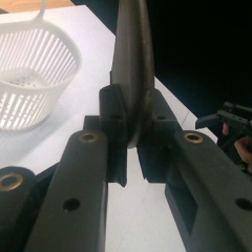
Q1. Is the basket at pixel (19, 79) farther from the camera than pixel (80, 164), or is it the other way around?
A1. the basket at pixel (19, 79)

Q2. Is pixel (114, 166) farther from the camera than pixel (227, 61), or is it the other way around?
A2. pixel (227, 61)

Q3. Is the brush at pixel (131, 74) farther from the camera than pixel (76, 21), or is it the other way around?
A3. pixel (76, 21)

Q4. Is pixel (143, 34) farther from the camera than pixel (17, 42), or is it the other way around?
A4. pixel (17, 42)

Q5. What's the distance between the basket at pixel (19, 79) and the brush at pixel (131, 74)? Use millimeters.
A5. 298 mm

